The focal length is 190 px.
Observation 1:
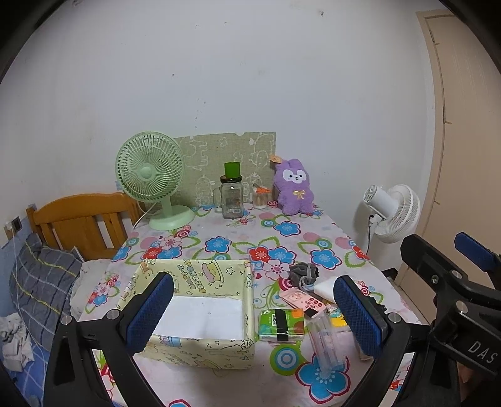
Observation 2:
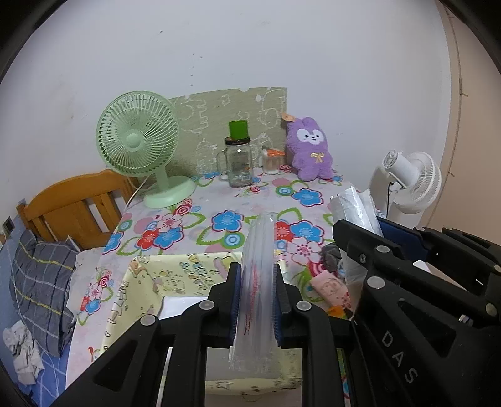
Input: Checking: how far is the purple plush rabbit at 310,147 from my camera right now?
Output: 540 millimeters.
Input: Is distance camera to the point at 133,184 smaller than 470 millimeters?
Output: No.
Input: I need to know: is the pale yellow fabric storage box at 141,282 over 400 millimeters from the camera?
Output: No.
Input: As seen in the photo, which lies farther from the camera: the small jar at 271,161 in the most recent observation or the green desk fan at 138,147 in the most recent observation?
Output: The small jar.
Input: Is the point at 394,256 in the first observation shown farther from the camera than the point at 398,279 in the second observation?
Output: Yes.
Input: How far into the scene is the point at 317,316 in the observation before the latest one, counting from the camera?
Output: 287 millimeters.
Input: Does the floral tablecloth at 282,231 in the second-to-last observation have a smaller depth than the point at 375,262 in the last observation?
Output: No.
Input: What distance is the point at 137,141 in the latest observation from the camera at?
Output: 342 millimeters.
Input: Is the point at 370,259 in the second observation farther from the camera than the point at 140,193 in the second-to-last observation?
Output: No.
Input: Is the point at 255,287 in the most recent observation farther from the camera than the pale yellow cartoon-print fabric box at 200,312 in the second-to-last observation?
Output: No.
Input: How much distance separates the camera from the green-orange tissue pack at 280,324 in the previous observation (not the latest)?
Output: 275 millimeters.
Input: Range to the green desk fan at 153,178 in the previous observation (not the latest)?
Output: 480 millimeters.
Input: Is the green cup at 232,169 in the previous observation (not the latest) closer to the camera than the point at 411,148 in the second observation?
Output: Yes.
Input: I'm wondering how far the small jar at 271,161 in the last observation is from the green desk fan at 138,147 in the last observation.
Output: 393 millimeters.
